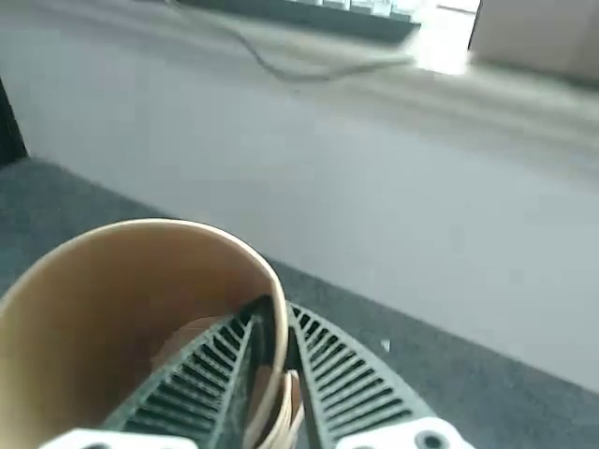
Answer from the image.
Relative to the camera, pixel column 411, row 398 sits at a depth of 9 cm.
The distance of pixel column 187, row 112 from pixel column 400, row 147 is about 22 cm.
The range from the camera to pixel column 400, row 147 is 34 cm.
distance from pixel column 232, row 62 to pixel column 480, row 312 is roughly 32 cm
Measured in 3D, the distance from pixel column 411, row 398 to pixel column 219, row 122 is 37 cm.
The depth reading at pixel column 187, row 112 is 43 cm.
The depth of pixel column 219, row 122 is 41 cm.
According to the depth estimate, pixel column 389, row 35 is 28 cm from the camera.
